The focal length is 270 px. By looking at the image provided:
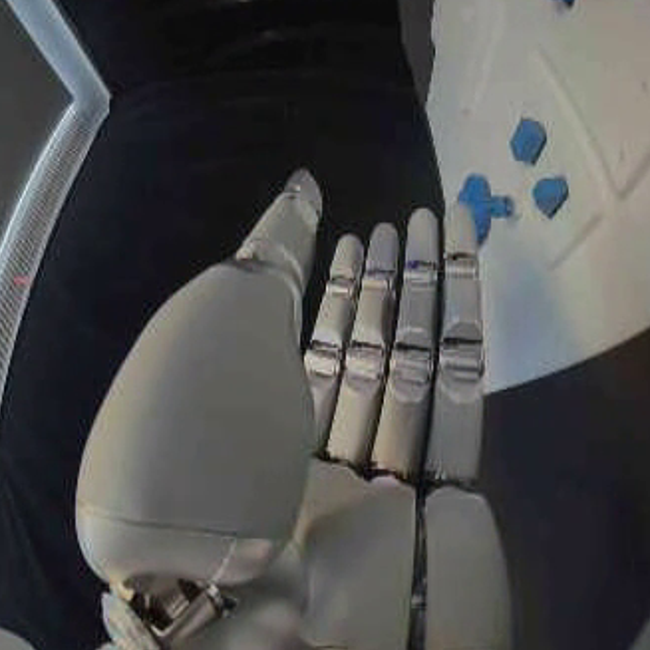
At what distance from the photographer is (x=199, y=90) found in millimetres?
921

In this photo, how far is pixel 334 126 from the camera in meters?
0.79

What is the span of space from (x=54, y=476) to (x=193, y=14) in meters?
1.68

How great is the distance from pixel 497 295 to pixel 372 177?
608 mm

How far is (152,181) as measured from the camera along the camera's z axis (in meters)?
0.81

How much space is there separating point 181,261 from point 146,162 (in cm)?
50.5

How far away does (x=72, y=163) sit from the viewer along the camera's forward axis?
2.871 feet

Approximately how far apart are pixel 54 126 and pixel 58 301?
2.742 feet

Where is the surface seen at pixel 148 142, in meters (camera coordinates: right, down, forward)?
(-0.751, -0.643, 0.875)

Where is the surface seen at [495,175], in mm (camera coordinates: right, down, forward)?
(156, -99, 200)

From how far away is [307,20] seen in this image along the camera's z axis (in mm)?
847

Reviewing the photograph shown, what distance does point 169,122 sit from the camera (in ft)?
2.92

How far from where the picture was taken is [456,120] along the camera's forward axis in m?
0.27

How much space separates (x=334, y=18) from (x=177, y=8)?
725 millimetres

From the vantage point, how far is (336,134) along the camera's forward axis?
780 millimetres

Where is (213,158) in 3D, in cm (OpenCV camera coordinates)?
(-37.7, -47.0, 79.9)

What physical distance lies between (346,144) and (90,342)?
100.7 cm

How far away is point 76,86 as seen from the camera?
2.648 ft

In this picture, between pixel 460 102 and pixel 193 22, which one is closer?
pixel 460 102

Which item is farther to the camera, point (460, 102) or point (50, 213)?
point (50, 213)
